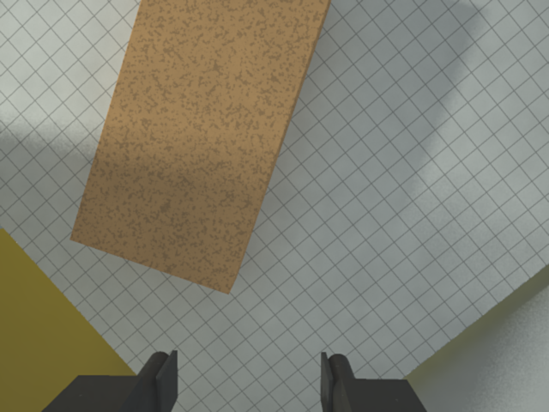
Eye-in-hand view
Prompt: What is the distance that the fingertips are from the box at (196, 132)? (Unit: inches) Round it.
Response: 8

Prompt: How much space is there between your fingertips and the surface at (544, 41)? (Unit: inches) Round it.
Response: 15

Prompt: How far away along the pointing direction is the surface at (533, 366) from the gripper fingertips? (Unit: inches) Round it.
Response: 6

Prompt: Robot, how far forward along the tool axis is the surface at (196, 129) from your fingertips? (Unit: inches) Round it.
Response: 6

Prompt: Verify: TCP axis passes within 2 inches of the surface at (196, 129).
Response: no

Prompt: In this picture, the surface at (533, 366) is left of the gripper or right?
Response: right

